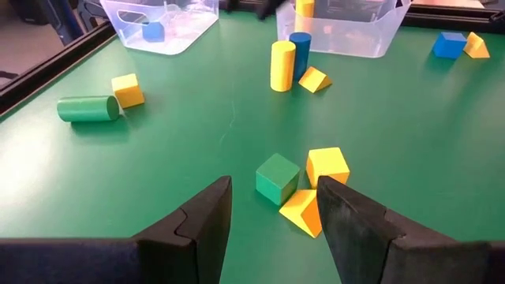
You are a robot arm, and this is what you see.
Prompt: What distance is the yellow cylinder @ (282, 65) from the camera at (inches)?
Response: Estimated at 12.9 inches.

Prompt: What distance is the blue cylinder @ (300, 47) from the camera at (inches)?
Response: Estimated at 13.2 inches.

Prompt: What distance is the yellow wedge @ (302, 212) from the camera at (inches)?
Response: Estimated at 8.4 inches.

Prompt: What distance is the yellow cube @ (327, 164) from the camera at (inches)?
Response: Estimated at 9.1 inches.

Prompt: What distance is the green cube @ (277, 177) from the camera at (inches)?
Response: Estimated at 8.8 inches.

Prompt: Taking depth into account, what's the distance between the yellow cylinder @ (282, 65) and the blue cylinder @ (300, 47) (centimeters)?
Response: Straight line: 3.7 centimeters.

